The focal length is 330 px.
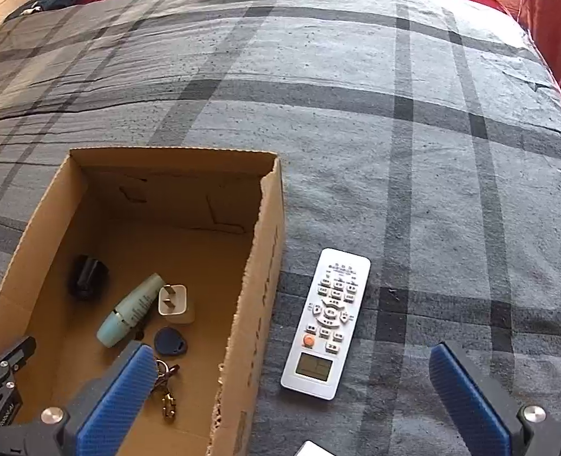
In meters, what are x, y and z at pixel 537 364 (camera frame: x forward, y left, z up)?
(0.234, -0.252, -0.131)

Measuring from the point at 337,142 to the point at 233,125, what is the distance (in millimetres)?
139

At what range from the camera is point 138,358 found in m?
0.098

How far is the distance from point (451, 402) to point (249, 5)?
80.2 centimetres

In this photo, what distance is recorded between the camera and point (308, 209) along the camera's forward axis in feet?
1.150

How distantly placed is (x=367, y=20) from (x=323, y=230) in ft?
1.673

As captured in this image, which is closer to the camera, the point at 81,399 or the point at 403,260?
the point at 81,399

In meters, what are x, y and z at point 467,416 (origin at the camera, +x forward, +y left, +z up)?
(0.074, -0.054, -0.054)

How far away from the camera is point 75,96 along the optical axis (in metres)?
0.540

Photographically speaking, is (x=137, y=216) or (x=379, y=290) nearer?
(x=379, y=290)

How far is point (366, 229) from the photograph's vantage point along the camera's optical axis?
33.3 cm

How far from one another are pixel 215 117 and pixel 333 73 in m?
0.199

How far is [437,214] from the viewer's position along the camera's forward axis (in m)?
0.334

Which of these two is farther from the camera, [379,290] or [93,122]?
[93,122]

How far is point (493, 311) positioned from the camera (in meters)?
0.271

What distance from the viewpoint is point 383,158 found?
0.384 meters

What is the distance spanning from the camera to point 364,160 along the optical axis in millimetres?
384

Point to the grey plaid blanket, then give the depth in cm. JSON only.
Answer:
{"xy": [410, 116], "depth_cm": 42.3}

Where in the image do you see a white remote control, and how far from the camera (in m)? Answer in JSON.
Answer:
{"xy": [328, 321], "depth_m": 0.274}

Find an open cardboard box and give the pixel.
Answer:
(263, 284)
